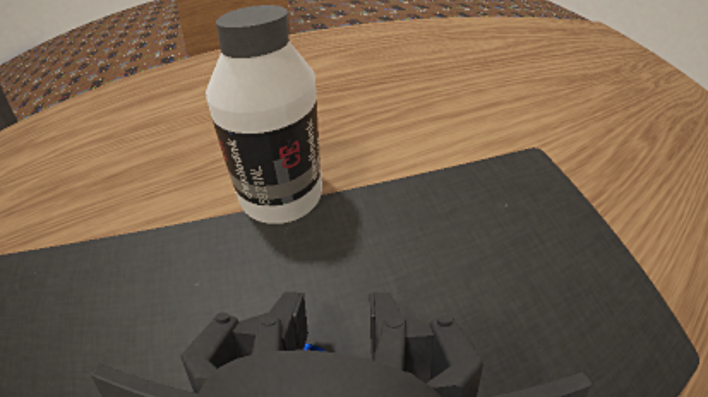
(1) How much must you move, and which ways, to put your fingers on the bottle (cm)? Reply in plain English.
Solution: 2.8 cm left, 7.4 cm up and 1.9 cm forward to reach the bottle.
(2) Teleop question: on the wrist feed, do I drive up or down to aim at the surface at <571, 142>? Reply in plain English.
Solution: Up in the wrist-cam view.
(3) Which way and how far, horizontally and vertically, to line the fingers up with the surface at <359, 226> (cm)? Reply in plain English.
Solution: 0.8 cm right and 1.7 cm up, roughly.
